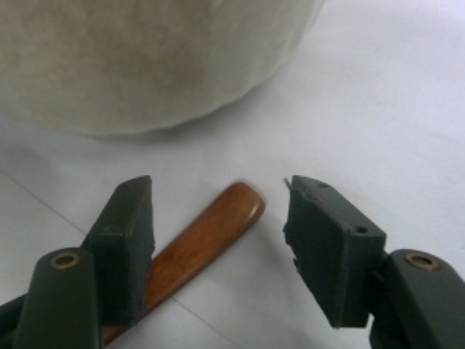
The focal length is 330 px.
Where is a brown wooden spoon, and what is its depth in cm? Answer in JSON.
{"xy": [197, 246], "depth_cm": 11.5}
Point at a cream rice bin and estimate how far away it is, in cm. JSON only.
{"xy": [112, 62], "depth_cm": 8.2}
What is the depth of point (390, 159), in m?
0.13
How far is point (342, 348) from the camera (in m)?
0.10
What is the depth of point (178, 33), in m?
0.08
